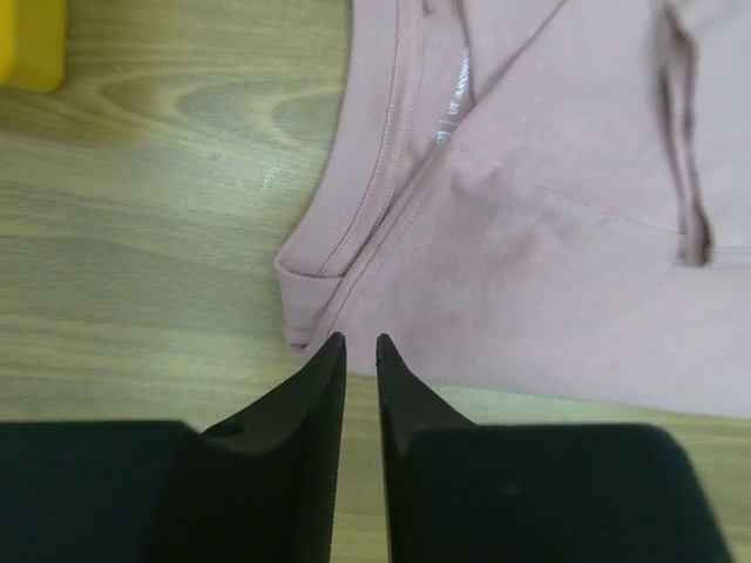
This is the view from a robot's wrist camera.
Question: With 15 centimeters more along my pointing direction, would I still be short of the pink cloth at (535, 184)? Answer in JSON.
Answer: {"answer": false}

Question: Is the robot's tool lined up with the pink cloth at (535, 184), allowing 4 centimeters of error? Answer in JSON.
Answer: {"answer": false}

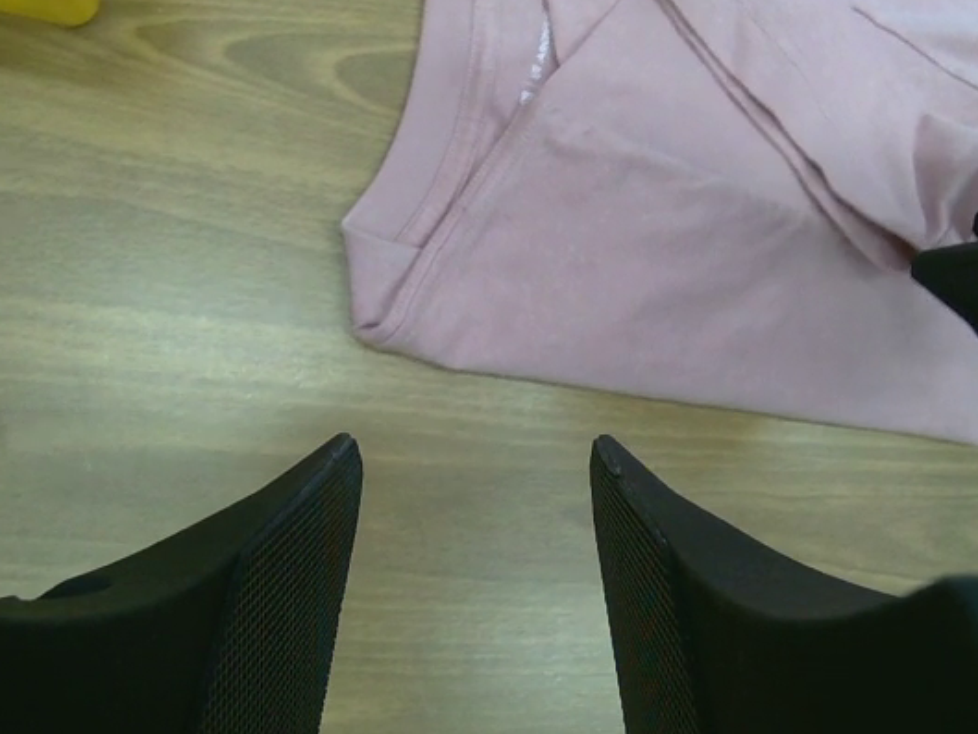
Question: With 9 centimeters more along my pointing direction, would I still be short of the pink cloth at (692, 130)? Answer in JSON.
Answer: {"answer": true}

